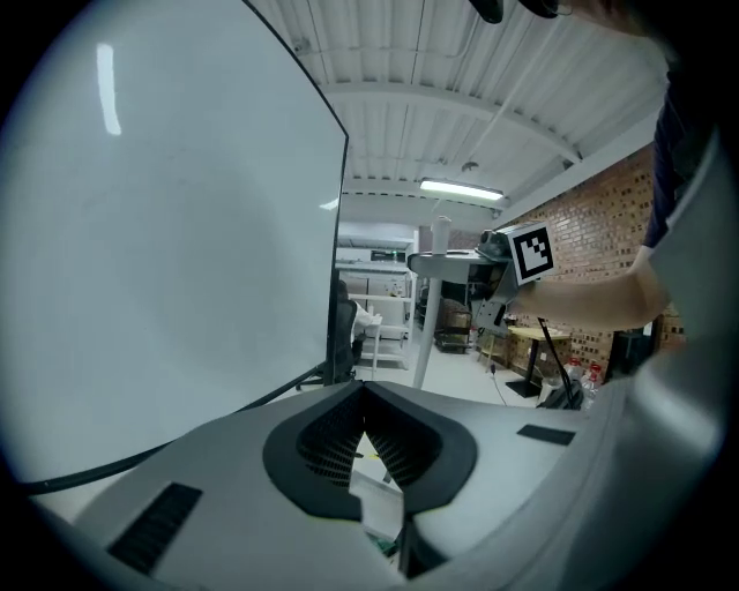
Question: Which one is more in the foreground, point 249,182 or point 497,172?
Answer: Point 249,182 is closer to the camera.

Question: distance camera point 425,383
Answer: Looks like 193 centimetres.

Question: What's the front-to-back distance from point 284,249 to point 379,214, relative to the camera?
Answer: Around 268 centimetres, I think.

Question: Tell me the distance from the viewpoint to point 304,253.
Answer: 43 centimetres, roughly.

